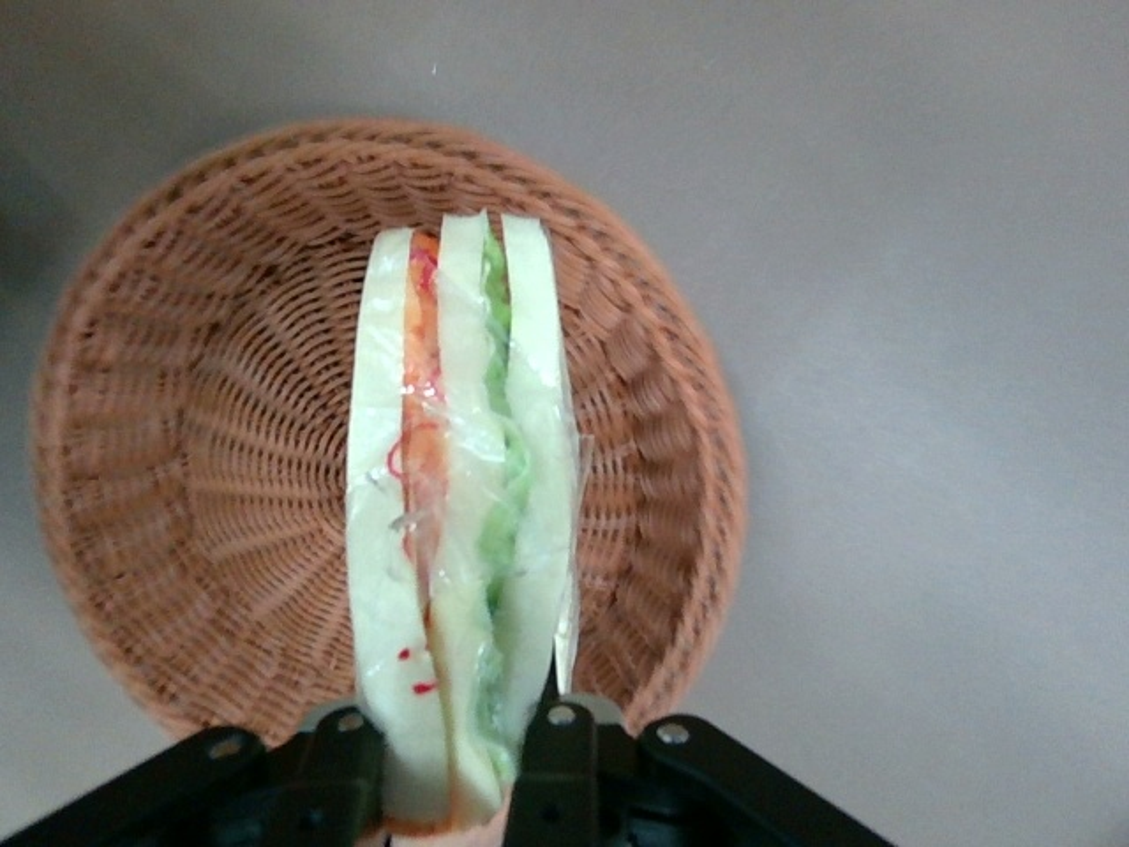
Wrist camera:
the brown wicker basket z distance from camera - 0.318 m
